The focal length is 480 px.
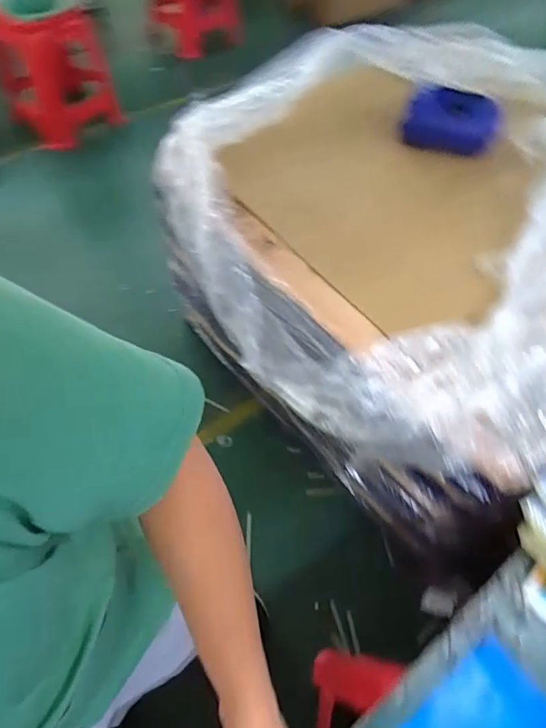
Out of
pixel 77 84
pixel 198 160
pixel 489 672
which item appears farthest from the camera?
pixel 77 84

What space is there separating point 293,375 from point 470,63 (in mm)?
967

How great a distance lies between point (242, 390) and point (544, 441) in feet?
2.914

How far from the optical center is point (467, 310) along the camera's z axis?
1.007m

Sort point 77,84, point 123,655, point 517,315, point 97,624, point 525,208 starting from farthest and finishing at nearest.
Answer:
1. point 77,84
2. point 525,208
3. point 517,315
4. point 123,655
5. point 97,624

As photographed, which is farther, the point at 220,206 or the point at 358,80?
the point at 358,80

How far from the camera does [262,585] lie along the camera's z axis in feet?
3.933

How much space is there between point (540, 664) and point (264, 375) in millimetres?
629

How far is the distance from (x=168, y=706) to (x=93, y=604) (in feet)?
2.572

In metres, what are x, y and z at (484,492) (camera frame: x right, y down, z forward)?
(0.341, 0.207, 0.781)

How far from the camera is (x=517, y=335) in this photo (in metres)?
0.783

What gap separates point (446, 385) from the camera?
30.44 inches

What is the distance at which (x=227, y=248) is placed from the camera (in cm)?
95.0

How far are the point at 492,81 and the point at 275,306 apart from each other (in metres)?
0.907

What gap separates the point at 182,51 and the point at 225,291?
2.002 m

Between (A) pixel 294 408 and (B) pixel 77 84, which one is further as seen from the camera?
(B) pixel 77 84

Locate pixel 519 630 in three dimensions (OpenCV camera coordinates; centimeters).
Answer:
(28.8, 31.3, 56.7)

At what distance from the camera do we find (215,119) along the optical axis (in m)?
1.106

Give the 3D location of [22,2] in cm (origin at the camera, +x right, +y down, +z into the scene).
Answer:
(-87.2, -125.9, 168.8)

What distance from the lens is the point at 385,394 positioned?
805mm

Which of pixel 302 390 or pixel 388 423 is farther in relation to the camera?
pixel 302 390

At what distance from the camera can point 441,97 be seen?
113.4cm

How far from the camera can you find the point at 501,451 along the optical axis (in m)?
0.742
